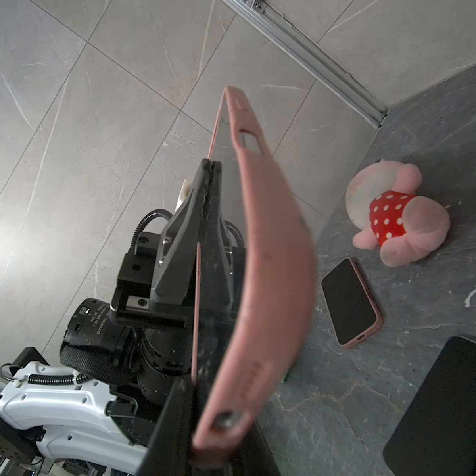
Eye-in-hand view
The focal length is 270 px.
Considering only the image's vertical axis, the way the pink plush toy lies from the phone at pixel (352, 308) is up.
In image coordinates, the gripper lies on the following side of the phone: left.
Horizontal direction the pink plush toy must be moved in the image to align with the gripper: left.
